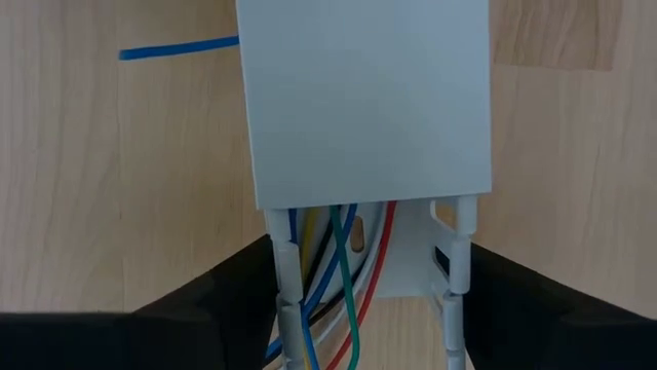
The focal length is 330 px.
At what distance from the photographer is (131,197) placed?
115 millimetres

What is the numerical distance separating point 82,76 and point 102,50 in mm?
11

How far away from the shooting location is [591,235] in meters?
0.12

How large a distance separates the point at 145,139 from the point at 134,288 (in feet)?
0.17

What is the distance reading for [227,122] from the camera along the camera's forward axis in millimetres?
114

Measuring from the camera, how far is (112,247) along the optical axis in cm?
11.6

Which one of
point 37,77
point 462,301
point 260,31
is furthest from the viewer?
point 37,77

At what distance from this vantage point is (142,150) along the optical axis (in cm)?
11.3

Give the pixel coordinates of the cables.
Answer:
[345,279]

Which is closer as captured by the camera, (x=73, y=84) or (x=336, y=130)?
(x=336, y=130)

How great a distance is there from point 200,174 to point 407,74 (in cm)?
8.0

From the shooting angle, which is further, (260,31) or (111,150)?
(111,150)

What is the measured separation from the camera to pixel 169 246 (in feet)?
0.39

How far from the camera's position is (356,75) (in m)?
0.07

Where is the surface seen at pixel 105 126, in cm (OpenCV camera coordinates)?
(-7.7, -2.1, 11.2)

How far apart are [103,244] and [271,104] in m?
0.09

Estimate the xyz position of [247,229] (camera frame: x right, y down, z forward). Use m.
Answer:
(-0.029, 0.015, 0.117)

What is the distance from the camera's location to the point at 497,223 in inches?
4.75
